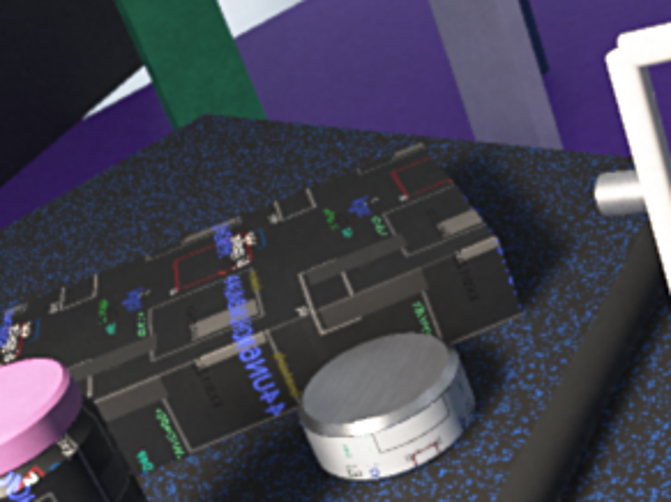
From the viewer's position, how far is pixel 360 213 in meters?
0.767

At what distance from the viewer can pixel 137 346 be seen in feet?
2.333

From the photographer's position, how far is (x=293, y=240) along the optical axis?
2.515 feet

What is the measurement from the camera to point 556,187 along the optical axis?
2.705ft

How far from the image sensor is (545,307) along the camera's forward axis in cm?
68.9

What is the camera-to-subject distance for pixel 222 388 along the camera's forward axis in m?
0.677

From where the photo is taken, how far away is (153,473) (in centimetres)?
68.5

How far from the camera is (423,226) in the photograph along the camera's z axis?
2.347 ft
